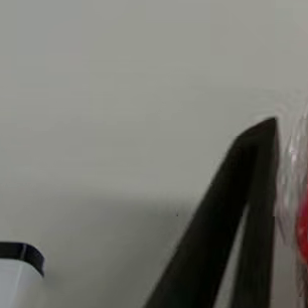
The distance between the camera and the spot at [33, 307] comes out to six inches.
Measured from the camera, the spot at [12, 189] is seven inches away.
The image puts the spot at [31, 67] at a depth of nine inches.
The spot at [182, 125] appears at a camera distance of eight inches.
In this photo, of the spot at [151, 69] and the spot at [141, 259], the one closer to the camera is the spot at [141, 259].
